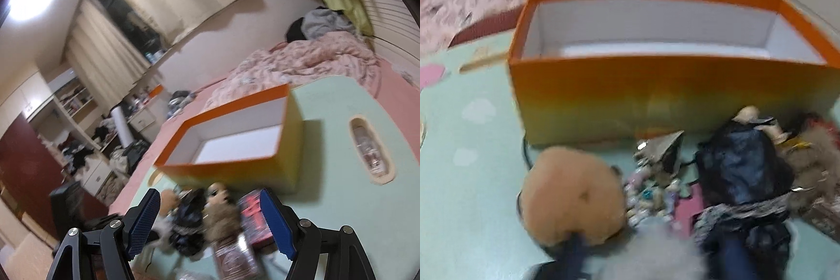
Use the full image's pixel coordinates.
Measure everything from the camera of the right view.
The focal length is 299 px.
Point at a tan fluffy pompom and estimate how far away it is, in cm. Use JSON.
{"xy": [572, 193], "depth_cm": 13.3}
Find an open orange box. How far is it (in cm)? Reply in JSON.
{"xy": [680, 88], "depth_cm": 16.3}
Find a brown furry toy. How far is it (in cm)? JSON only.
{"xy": [825, 162], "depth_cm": 15.5}
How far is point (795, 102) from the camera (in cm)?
20.5
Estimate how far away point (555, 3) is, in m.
0.210
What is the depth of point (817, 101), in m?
0.209
